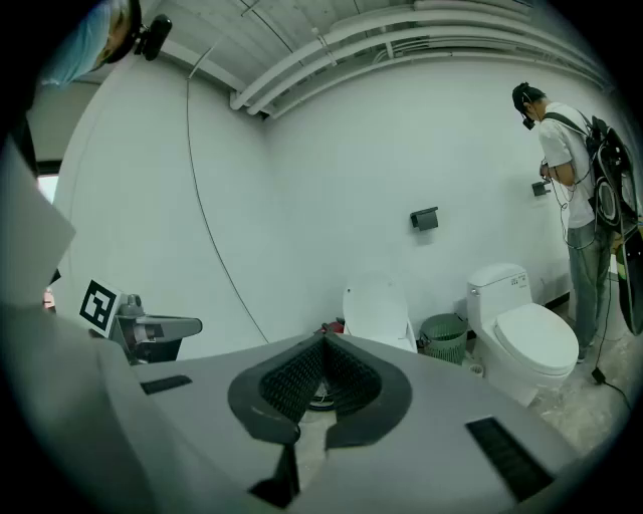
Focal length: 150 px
1. What's the depth to the raised lid located at 378,313? (Unit: cm) Round it. Digits only.
84
2. I'd like the distance from the camera to pixel 334,247. (Unit: cm) Round it. Digits only.
129
3. How far does the camera sit from pixel 459,261? (Unit: cm) Round it. Digits only.
89
4. Range to pixel 429,329? (Unit: cm) Round it. Digits only.
101
5. Depth ordering question: pixel 448,237 in front of pixel 308,269 relative to the camera?
Yes.
6. How far is pixel 424,294 from where the picture was taken? (Unit: cm) Round it. Digits only.
102
7. Q: distance between the raised lid located at 378,313 and pixel 330,306? (Unit: cm) Round it. Digits only.
61
